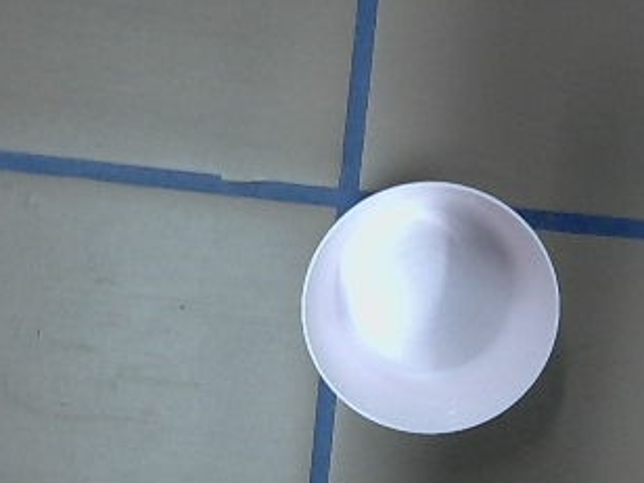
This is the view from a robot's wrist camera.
(1) What distance separates the surface at (496, 61) from the camera in mm? No need to be exact. Use a full sentence.
Solution: The depth of the surface at (496, 61) is 468 mm.
(2) What distance separates the surface at (24, 433) from the camera in mm? No need to be exact. Use a full sentence.
Solution: The depth of the surface at (24, 433) is 513 mm.
(3) What distance separates the surface at (550, 339) from the camera in mm? No need to be exact. Use a full sentence.
Solution: The depth of the surface at (550, 339) is 453 mm.
(4) What distance separates the surface at (40, 467) from the camera in mm? No need to be exact. Use a full sentence.
Solution: The depth of the surface at (40, 467) is 515 mm.
(5) What distance separates the surface at (517, 281) from the camera in mm? No need to be exact. Use a full sentence.
Solution: The depth of the surface at (517, 281) is 469 mm.
(6) What distance separates the surface at (467, 264) from the camera in mm? No need to be exact. Use a full sentence.
Solution: The depth of the surface at (467, 264) is 479 mm.
(7) Is the surface at (109, 473) in excess of 1000 mm from the lens? Answer yes or no.
Solution: No
